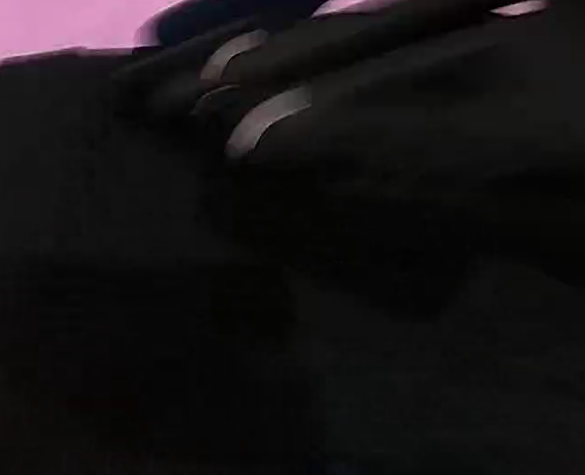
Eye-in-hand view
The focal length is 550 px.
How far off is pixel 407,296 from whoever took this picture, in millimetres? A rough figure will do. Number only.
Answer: 151
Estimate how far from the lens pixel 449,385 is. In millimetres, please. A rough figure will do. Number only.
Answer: 140
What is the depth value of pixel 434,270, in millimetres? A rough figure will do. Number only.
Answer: 156
